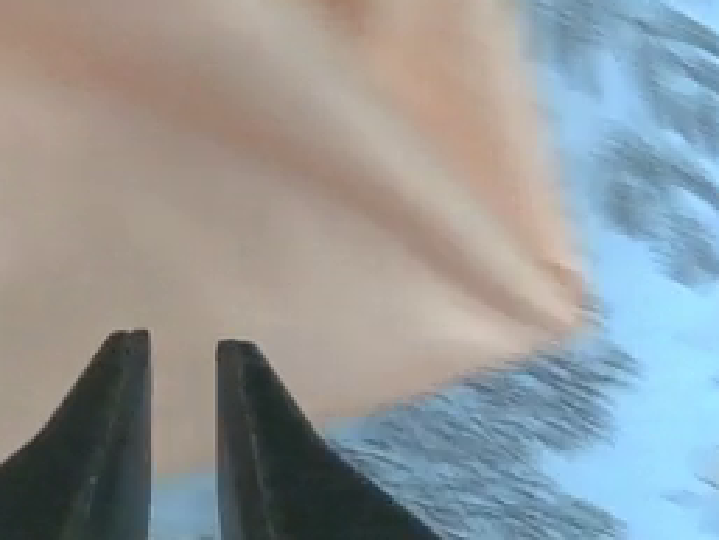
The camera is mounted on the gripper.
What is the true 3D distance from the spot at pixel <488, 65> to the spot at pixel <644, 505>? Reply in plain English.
The spot at pixel <644, 505> lies at a distance from the spot at pixel <488, 65> of about 86mm.
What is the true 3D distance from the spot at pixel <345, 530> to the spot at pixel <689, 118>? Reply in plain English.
The spot at pixel <689, 118> lies at a distance from the spot at pixel <345, 530> of about 135mm.
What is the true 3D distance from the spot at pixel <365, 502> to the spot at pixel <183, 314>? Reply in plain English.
The spot at pixel <183, 314> lies at a distance from the spot at pixel <365, 502> of about 130mm.
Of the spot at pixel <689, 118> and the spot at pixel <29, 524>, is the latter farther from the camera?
no
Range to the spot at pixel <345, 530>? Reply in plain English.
Looking through the camera, the spot at pixel <345, 530> is about 88mm away.
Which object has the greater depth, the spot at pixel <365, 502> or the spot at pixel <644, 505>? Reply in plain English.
Given the spot at pixel <365, 502> and the spot at pixel <644, 505>, the farther one from the lens is the spot at pixel <644, 505>.
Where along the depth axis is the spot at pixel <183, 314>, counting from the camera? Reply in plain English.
The range from the camera to the spot at pixel <183, 314> is 221mm.
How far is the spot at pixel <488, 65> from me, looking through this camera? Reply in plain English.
Relative to the camera, the spot at pixel <488, 65> sits at a depth of 201mm.
